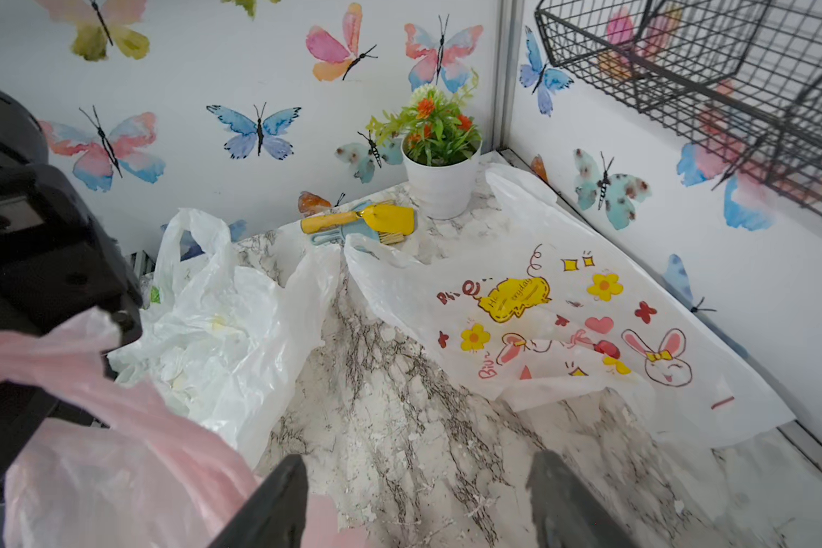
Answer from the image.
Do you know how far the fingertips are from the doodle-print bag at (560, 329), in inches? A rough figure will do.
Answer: Approximately 14 inches
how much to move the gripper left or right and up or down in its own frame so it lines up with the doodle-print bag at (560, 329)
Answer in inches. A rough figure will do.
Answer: Right: 6 inches, then down: 6 inches
